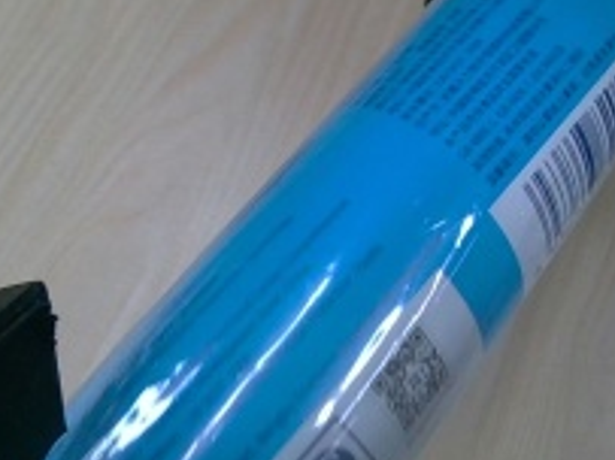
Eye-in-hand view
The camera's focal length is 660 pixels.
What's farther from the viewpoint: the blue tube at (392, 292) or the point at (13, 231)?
The point at (13, 231) is deeper.

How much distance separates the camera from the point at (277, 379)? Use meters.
The camera is 0.092 m from the point at (277, 379).

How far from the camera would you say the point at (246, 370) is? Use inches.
It's 3.6 in away.

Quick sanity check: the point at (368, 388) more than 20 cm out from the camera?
nope

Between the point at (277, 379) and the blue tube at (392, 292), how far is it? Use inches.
Close to 1.2 in.

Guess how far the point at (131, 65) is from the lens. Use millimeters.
That's 247 mm.

